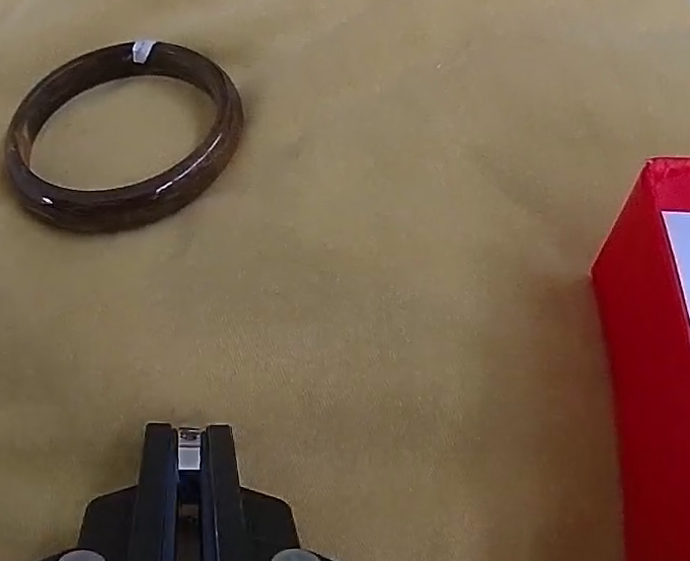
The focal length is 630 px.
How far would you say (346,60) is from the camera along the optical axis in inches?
7.57

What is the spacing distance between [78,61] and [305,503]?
0.160 m

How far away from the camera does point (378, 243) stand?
15.2cm

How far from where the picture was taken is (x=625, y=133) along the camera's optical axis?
172mm

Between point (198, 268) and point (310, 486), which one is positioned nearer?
point (310, 486)

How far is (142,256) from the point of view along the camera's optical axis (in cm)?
15.1

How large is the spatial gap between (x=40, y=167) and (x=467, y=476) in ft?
0.470

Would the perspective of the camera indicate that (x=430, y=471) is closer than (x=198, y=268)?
Yes

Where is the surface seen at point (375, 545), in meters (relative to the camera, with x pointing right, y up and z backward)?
(0.008, -0.049, -0.111)

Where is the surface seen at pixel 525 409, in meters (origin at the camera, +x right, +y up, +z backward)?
(0.039, -0.026, -0.127)

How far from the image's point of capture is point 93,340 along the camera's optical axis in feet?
0.448

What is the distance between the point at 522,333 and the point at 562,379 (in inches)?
0.56

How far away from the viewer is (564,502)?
0.379ft

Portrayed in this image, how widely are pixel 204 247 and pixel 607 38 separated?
0.159 m

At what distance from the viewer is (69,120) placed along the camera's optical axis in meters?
0.179

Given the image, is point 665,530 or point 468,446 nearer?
point 665,530

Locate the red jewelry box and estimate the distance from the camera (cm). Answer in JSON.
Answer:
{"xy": [647, 404], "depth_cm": 11.0}

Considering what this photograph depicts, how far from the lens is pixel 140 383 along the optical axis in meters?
0.130
